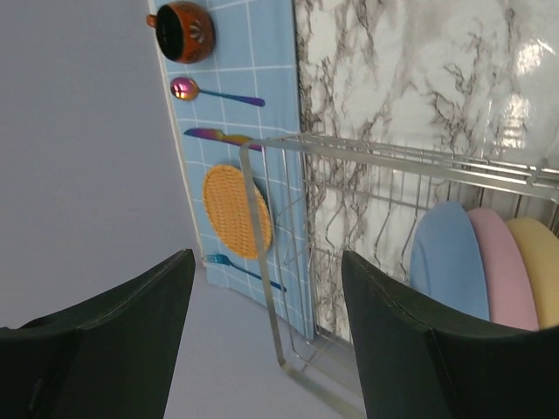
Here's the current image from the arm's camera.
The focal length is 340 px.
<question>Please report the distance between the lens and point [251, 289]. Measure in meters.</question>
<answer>0.712</answer>
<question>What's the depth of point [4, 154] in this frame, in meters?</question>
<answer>0.493</answer>
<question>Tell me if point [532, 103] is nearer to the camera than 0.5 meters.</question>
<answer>yes</answer>
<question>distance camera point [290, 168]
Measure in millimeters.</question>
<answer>501</answer>
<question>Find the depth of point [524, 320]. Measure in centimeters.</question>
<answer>19.9</answer>
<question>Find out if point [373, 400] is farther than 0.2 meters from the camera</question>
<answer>no</answer>
